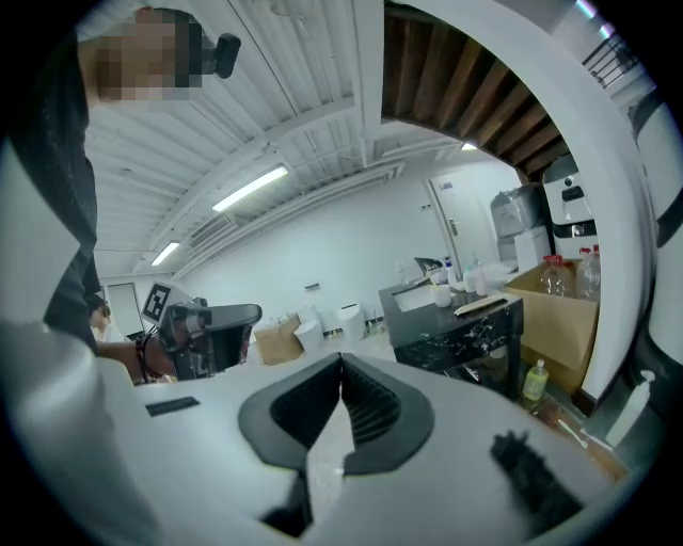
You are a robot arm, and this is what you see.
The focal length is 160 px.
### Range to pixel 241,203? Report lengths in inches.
97.4 in

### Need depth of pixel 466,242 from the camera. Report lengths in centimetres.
269.5 cm

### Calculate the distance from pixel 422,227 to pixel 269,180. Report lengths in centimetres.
266.8 cm

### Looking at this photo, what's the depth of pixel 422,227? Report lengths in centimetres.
281.7 cm

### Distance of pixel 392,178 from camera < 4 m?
Yes

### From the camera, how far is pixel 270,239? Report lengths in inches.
124.5 in

